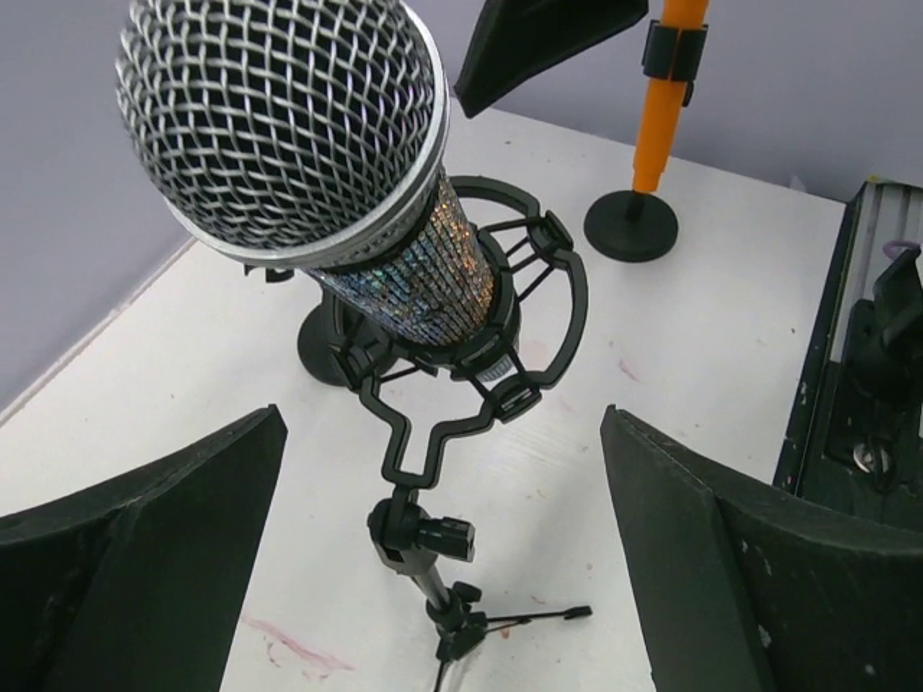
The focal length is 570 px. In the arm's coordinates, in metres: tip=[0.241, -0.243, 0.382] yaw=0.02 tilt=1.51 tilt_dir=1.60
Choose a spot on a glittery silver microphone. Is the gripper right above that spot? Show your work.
Glittery silver microphone: pixel (286, 121)
Where the gripper would land: (441, 424)
Gap right in the image ~ -0.014 m
Gap up in the image ~ 0.001 m
Image right, in the arm's axes = (cos(yaw), sin(yaw)) = (cos(0.02), sin(0.02)) = (1.000, 0.020)
Image up, in the arm's axes = (-sin(yaw), cos(yaw)) = (-0.020, 1.000)
Move = gap right * image right + gap up * image up = -0.014 * (1.000, 0.020) + 0.001 * (-0.020, 1.000) = (-0.014, 0.001) m
Goal = tip + move = (0.241, -0.243) + (-0.014, 0.001) = (0.227, -0.242) m
Length of the move = sqrt((-0.014)**2 + 0.001**2) = 0.014 m
Lined up (within 0.02 m)? 0.014 < 0.02, so yes
